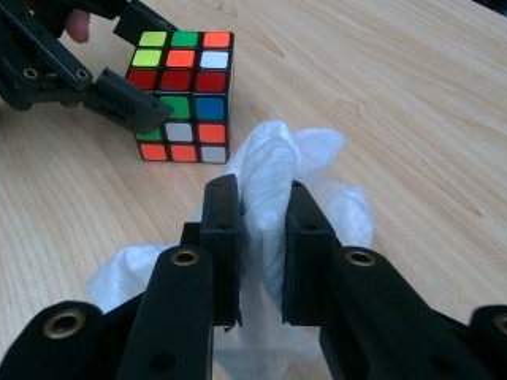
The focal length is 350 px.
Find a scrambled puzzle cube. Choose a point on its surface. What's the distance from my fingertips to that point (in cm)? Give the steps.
Where the fingertips would meet: pixel (245, 209), depth ≈ 11.2 cm
Scrambled puzzle cube: pixel (179, 70), depth ≈ 18.2 cm
Forward = object depth - fingertip depth = 18.2 - 11.2 = 7.0 cm
Right of the fingertips ≈ -2.9 cm
Down from the fingertips ≈ -7.0 cm
Straight-line distance = √(forward² + right² + down²) = √(7.0² + (-2.9)² + (-7.0)²) = 10.3 cm
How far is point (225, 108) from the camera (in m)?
0.178
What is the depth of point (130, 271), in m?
0.103
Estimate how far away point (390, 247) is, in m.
0.181
